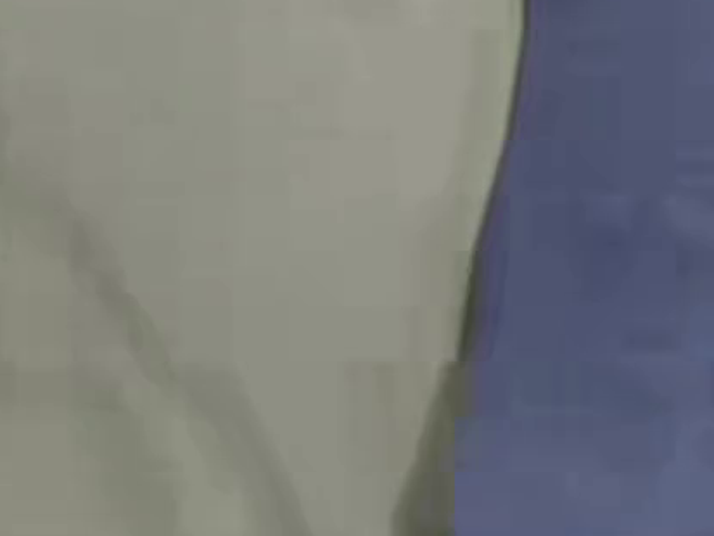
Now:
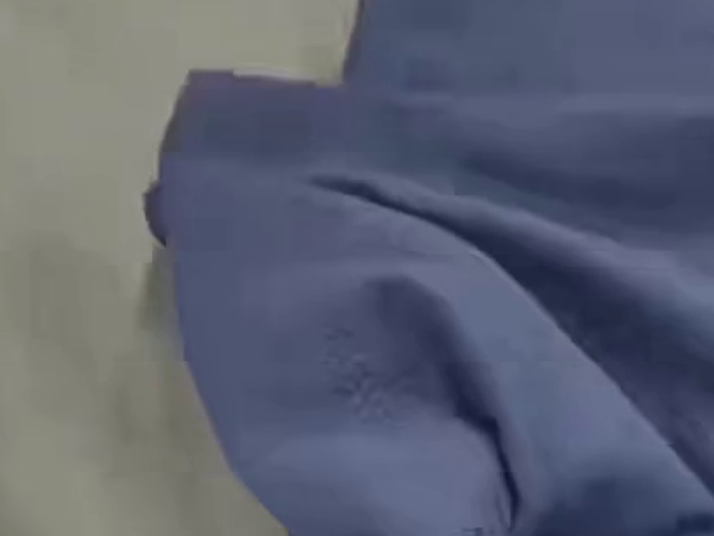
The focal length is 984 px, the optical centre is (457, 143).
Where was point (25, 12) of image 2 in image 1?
out of view
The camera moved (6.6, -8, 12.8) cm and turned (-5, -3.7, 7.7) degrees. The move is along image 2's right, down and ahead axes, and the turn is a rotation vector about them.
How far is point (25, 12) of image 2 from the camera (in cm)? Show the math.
Same point in image 1: out of view, so can't triangulate
Depth ≈ 26.0 cm
